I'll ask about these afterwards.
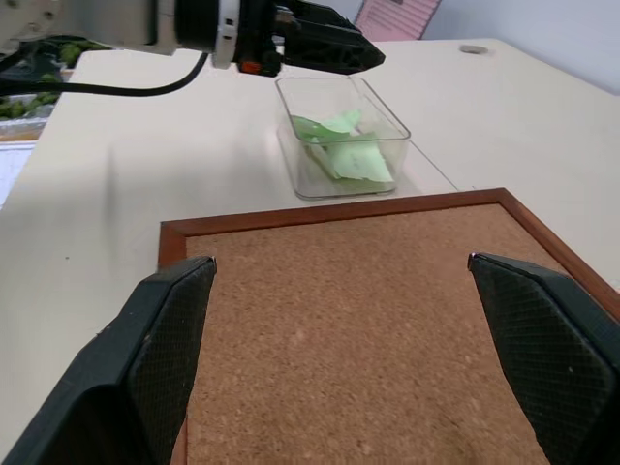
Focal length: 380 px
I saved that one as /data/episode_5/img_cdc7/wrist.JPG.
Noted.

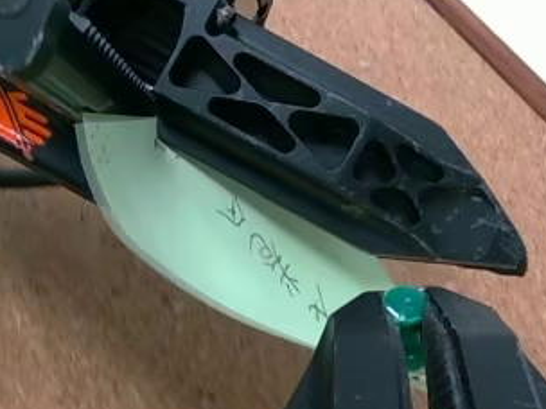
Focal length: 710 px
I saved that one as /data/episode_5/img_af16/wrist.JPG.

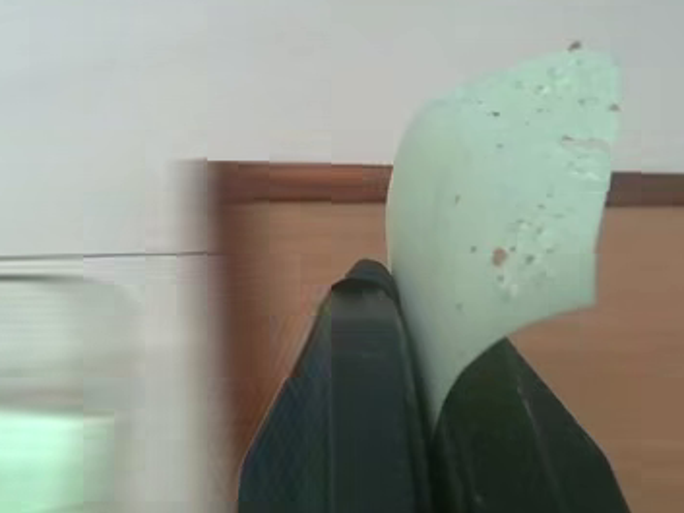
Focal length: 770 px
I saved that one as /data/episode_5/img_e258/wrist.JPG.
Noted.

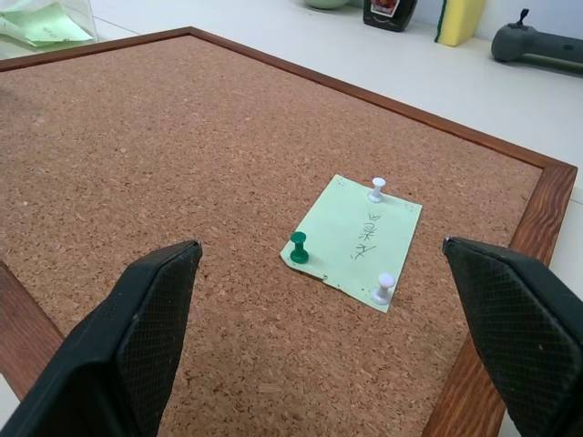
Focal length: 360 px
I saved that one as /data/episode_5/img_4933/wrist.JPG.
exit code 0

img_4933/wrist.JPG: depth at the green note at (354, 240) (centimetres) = 16.9
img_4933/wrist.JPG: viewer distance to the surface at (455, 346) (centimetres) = 13.3
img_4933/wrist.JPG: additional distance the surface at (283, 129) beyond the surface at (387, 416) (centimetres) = 13.4
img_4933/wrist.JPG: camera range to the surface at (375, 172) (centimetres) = 21.7
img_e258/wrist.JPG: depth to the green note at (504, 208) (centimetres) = 7.3
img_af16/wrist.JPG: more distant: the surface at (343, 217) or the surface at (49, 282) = surface at (49, 282)
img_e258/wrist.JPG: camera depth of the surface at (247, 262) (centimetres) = 24.0
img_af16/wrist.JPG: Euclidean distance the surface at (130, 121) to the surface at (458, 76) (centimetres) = 22.1
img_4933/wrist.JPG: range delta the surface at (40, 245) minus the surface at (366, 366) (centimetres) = 2.7
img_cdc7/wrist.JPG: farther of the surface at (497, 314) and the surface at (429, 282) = surface at (429, 282)
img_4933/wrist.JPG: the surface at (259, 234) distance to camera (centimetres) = 16.8
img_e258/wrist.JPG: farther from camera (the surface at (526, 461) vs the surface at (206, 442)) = surface at (206, 442)
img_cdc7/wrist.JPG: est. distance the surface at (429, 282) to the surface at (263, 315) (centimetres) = 11.2
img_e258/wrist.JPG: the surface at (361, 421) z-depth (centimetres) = 6.5
